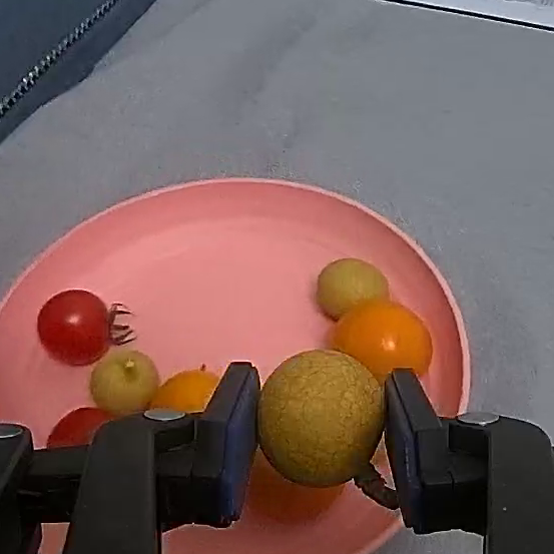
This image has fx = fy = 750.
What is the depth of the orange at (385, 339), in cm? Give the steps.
Physical size: about 3.6 cm
Edges: (347, 312), (425, 368)
Size in pixels = sqrt((425 - 347)^2 + (368 - 312)^2) = 96 px
Depth = focal length * physical size / size in pixels = 750 * 3.6 / 96 = 28.1 cm
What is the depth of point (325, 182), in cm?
38.3
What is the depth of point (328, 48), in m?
0.46
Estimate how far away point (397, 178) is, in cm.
38.1
